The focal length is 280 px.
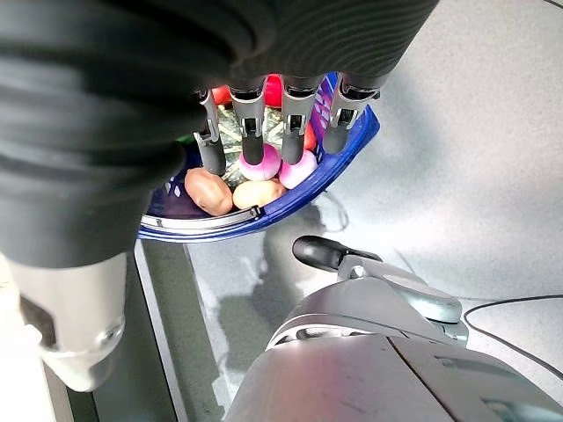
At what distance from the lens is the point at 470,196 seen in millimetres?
605

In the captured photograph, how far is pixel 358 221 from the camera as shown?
0.64m

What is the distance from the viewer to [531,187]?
0.58 m

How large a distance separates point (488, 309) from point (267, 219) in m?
0.57

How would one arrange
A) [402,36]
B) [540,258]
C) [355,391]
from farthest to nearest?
[540,258] > [355,391] > [402,36]

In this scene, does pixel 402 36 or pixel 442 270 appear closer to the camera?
pixel 402 36

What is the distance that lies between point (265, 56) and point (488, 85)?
2.549 ft

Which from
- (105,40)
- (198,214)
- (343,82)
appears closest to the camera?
(105,40)

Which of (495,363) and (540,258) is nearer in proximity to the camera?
(495,363)

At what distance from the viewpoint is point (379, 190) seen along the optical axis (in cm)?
63.8

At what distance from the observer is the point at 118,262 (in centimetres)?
7.0

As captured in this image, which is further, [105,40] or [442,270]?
[442,270]

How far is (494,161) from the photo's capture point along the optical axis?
1.971 ft

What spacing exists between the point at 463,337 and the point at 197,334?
582 mm

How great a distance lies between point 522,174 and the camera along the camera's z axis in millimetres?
589

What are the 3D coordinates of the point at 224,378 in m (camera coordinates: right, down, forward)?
(-0.102, 0.373, 0.667)

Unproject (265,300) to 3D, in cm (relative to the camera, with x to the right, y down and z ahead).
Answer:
(-0.5, 18.6, 66.9)

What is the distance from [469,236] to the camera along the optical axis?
60.1 centimetres

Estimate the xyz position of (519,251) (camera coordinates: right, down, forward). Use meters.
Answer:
(0.534, 0.058, 0.583)

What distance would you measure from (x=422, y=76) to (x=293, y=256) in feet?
1.67

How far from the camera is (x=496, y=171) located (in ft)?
1.96

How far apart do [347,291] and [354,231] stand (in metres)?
0.46

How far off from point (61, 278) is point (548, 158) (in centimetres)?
84.4
